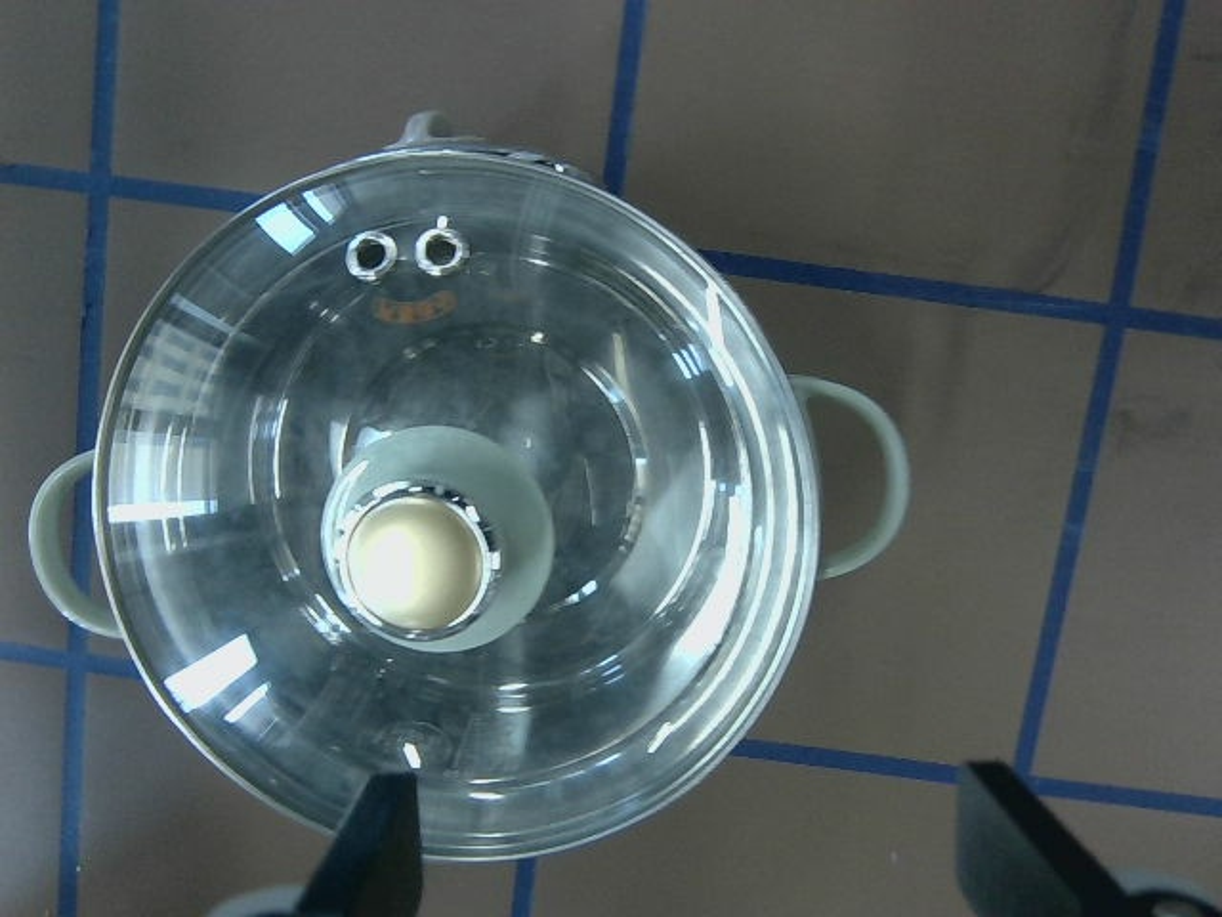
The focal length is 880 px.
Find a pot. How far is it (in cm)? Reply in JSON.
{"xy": [451, 463], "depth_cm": 26.0}
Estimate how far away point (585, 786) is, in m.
0.318
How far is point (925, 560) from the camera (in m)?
0.440
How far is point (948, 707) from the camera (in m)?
0.451
